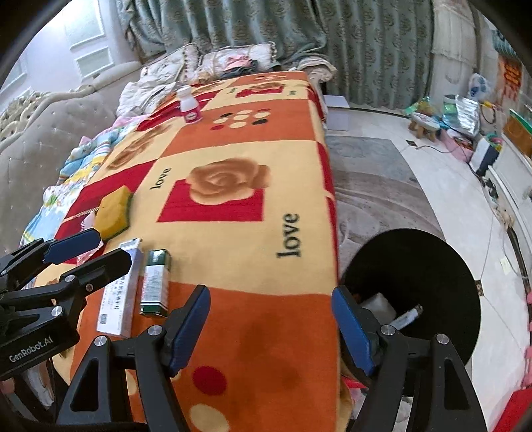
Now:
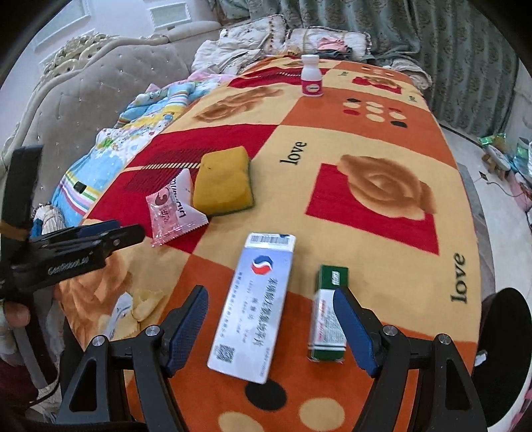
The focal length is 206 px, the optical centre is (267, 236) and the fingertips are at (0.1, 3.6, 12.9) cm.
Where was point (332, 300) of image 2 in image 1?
[152, 272]
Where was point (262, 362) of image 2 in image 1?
[118, 320]
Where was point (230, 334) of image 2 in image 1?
[105, 306]
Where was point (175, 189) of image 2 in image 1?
[84, 227]
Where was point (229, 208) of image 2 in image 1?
[114, 232]
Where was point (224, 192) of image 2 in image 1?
[108, 221]
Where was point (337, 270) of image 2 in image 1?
[157, 252]
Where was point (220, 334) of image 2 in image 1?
[101, 307]
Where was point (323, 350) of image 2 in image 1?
[144, 305]
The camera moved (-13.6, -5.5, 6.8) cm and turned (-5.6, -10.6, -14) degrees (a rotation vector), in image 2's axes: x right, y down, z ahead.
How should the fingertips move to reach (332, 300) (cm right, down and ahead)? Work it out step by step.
In image 1: (152, 272)
Lens distortion: too large to triangulate
Depth by eye ≈ 14.2 cm
Right of the camera ≈ 4.8 cm
Down from the camera ≈ 4.7 cm
From the fingertips = (right, down, depth) - fingertips = (4.8, 4.7, 14.2) - (0.1, 3.6, 12.9) = (4.7, 1.1, 1.3) cm
Between the fingers? maybe
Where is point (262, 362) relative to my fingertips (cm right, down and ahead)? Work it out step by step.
In image 1: (118, 320)
Lens distortion: too large to triangulate
Depth by eye ≈ 12.6 cm
Right of the camera ≈ -0.4 cm
Down from the camera ≈ 9.0 cm
From the fingertips = (right, down, depth) - fingertips = (-0.4, 9.0, 12.6) - (0.1, 3.6, 12.9) = (-0.5, 5.4, -0.3) cm
Between the fingers? no
